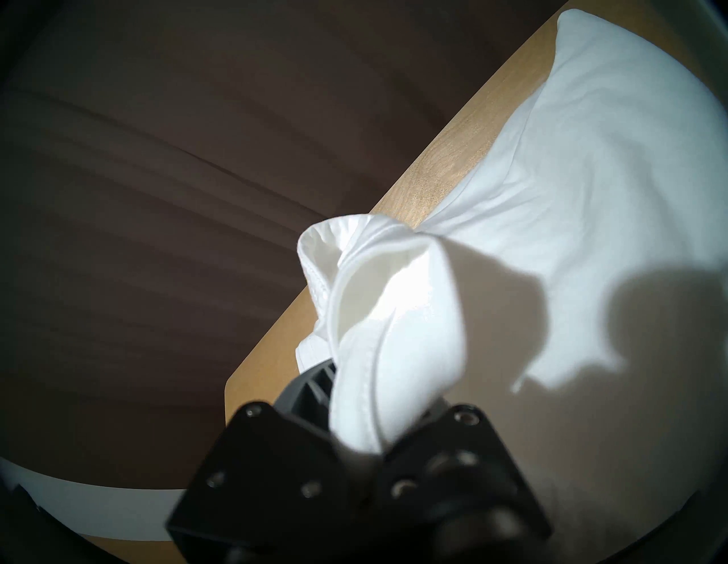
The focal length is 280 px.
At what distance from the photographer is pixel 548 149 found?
5.96 inches

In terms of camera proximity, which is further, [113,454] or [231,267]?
[113,454]

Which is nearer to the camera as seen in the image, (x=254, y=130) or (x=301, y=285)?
(x=254, y=130)

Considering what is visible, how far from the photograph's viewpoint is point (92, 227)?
2.202 feet

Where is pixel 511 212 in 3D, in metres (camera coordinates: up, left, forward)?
(0.041, -0.093, 0.162)

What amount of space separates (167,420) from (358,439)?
216.5cm

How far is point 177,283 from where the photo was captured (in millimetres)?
918

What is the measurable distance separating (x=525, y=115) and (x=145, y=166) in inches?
31.87

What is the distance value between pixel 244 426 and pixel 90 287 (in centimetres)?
117.2

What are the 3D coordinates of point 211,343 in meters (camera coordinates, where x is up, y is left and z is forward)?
(-0.302, 0.695, 1.242)

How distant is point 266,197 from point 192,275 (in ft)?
1.323

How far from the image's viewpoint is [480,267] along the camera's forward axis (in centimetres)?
17.0

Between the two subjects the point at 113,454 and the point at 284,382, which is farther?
the point at 113,454

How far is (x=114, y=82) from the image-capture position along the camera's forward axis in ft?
1.461

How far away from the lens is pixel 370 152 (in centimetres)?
77.3

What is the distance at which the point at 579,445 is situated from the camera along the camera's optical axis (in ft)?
0.356

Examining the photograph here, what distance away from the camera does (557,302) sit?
0.134 m

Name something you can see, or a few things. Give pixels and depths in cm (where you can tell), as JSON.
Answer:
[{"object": "cloth", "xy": [591, 157], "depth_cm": 13.2}, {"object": "shirt", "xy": [394, 315]}]
